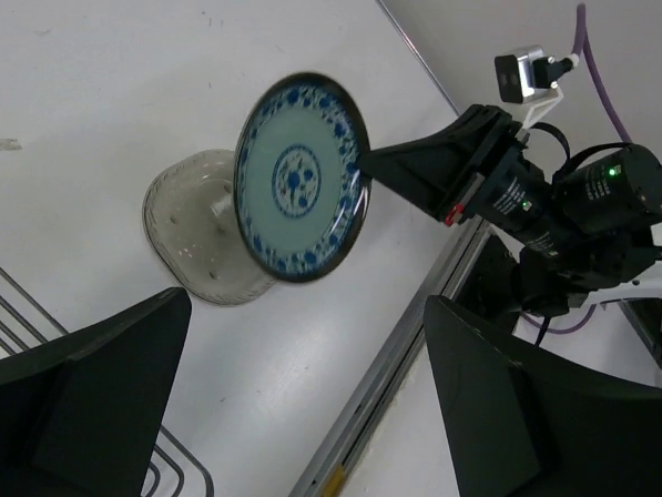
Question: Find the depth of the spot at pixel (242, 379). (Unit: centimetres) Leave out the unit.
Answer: 39.8

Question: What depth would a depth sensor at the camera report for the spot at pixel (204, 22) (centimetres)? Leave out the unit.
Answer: 47.4

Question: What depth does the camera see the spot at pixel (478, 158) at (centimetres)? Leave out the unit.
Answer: 35.2

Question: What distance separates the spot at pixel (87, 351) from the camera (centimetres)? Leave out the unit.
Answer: 8.9

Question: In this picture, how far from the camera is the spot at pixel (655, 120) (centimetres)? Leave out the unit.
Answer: 63.4

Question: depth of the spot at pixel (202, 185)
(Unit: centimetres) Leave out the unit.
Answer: 42.2

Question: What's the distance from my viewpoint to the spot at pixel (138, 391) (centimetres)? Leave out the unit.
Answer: 11.0

